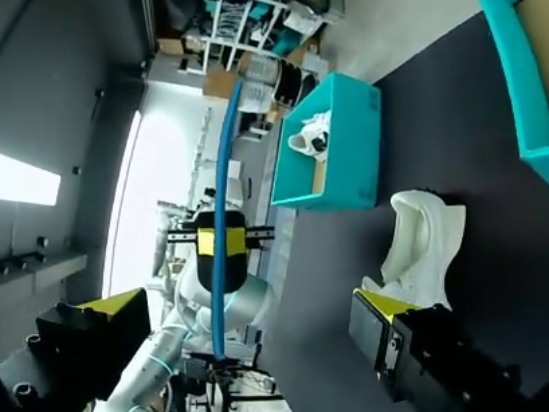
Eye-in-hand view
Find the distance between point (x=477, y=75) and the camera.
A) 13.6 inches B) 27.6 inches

A

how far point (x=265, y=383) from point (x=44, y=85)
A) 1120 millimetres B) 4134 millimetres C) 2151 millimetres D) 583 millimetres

B

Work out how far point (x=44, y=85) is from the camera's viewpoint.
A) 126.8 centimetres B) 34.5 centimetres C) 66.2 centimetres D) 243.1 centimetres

D

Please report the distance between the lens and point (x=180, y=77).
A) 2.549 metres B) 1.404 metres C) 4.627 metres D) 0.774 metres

C

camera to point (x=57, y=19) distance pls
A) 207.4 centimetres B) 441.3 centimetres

A

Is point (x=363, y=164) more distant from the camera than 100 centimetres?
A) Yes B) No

B

